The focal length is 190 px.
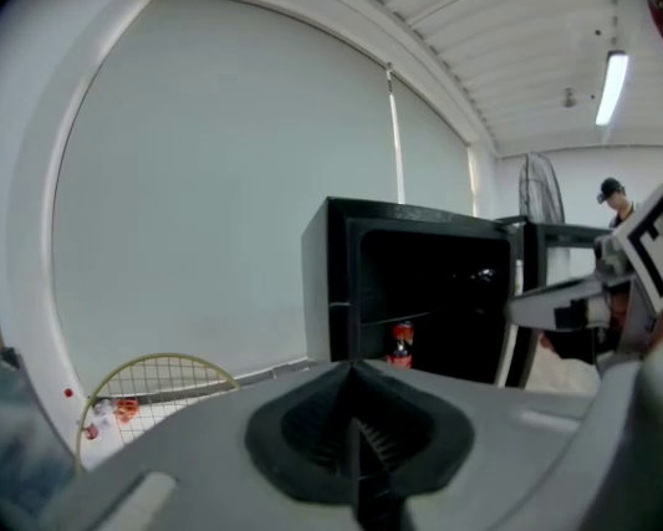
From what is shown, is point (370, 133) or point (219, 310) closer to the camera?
point (219, 310)

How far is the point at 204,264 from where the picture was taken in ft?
2.09

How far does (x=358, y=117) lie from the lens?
0.99m

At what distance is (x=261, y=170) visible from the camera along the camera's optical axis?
72.6cm

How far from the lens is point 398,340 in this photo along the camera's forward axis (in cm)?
38.9

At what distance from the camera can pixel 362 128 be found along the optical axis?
100.6cm

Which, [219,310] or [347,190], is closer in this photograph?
[219,310]

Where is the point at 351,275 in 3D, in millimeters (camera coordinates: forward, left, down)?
(197, -21, 11)

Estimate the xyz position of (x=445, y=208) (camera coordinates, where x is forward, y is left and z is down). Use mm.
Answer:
(1594, -1105, -563)

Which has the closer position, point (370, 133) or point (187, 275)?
point (187, 275)

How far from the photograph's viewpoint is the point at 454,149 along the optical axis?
176.7 cm

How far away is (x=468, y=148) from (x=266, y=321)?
3.26m

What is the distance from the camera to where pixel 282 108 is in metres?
0.74

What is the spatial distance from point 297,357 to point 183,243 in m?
0.70

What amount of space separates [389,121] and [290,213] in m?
1.08

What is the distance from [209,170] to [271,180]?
256mm

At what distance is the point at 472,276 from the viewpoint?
0.35 m

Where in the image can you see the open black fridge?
(319, 289)
